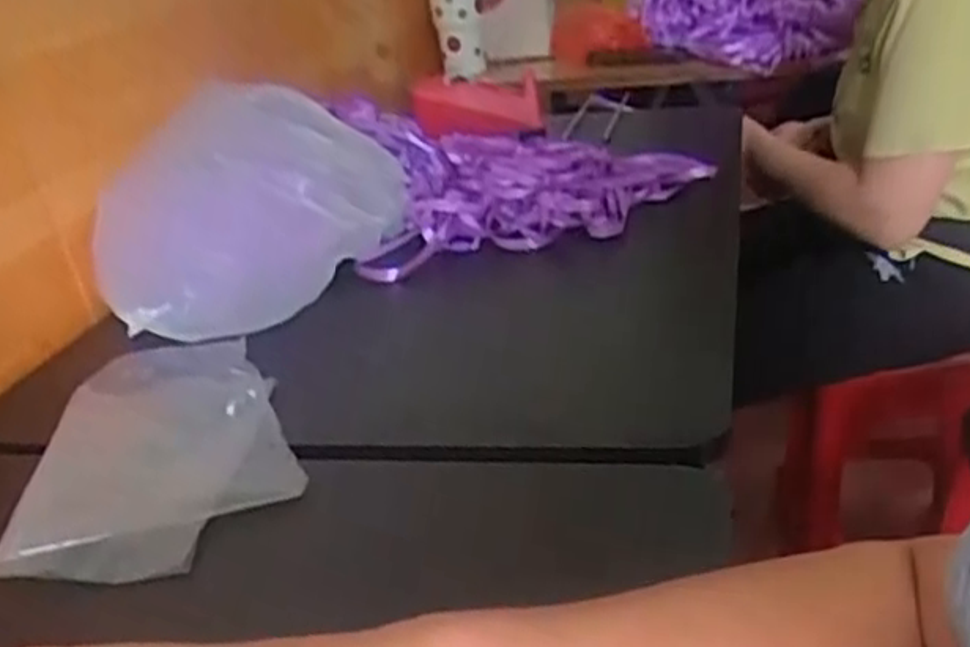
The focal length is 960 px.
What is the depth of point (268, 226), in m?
0.686
